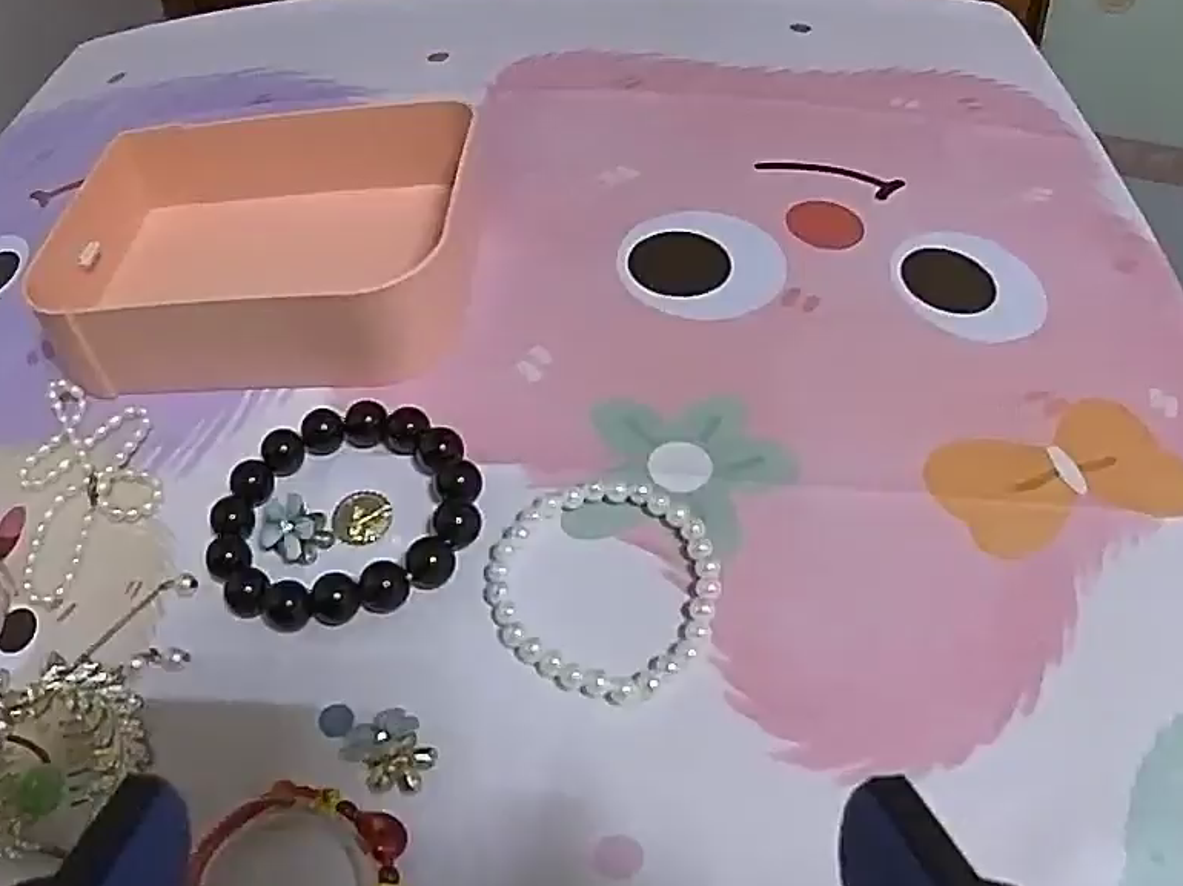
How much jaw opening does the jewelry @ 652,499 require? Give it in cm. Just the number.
7.1
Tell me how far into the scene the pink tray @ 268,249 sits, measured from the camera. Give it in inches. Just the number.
15.5
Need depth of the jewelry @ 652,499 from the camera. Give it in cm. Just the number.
29.4
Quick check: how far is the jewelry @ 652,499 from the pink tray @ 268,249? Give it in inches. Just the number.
8.5
